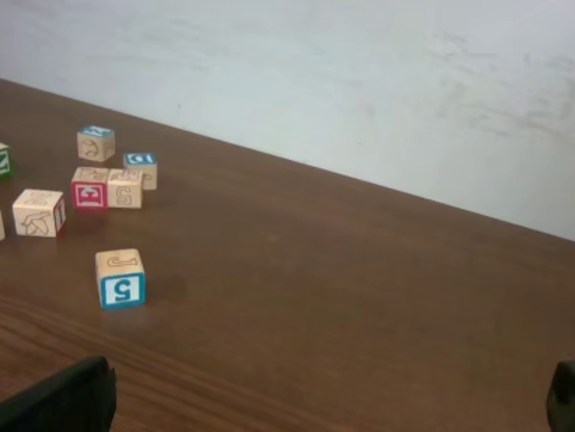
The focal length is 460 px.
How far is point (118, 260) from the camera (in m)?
0.333
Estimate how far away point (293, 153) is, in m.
0.647
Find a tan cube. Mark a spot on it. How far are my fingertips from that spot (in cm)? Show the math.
Where the fingertips would meet: pixel (328, 381), depth ≈ 9.5 cm
Tan cube: pixel (39, 206), depth ≈ 37.4 cm
Ahead = object depth − fingertip depth = 37.4 − 9.5 = 27.9 cm
Right of the fingertips ≈ -24.0 cm
Down from the fingertips ≈ -4.1 cm
Straight-line distance = √(ahead² + right² + down²) = √(27.9² + (-24.0)² + (-4.1)²) = 37.0 cm
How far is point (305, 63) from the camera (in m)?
0.589
